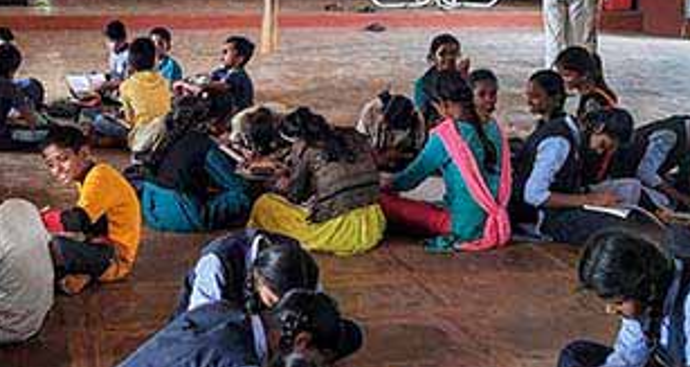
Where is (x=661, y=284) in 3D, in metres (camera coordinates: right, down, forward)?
(0.71, 0.23, 2.97)

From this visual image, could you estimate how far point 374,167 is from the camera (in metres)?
5.86

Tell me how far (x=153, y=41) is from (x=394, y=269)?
3538 mm

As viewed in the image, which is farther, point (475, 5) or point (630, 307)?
point (475, 5)

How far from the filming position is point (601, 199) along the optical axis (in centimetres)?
616

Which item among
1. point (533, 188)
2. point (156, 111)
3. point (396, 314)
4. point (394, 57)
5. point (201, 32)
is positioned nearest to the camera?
point (396, 314)

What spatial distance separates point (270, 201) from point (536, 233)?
133 cm

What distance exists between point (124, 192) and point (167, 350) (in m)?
2.18

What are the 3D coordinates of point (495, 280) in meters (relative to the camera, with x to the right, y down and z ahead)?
(0.64, 0.42, 5.52)

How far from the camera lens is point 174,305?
495cm

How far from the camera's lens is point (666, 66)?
13386 millimetres

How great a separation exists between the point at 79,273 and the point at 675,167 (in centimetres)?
348

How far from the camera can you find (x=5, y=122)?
7.90m

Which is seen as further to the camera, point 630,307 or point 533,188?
point 533,188

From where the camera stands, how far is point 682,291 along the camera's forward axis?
2998 millimetres

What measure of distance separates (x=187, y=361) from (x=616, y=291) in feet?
3.27

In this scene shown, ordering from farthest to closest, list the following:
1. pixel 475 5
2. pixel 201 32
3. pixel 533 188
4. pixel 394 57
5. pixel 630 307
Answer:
pixel 475 5 > pixel 201 32 > pixel 394 57 > pixel 533 188 > pixel 630 307

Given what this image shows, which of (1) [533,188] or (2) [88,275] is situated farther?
(1) [533,188]

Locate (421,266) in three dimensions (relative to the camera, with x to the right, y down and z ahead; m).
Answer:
(0.33, 0.37, 5.68)

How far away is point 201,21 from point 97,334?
12504 mm

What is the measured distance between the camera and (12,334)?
14.2 ft

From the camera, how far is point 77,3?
18.3m

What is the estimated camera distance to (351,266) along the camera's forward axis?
18.5 ft
